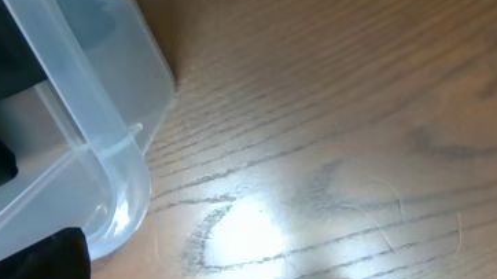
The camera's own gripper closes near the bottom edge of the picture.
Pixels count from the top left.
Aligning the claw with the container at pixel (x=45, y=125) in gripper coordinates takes 16.2 cm to the left and 5.4 cm down.
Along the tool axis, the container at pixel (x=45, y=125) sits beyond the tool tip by 16.9 cm.
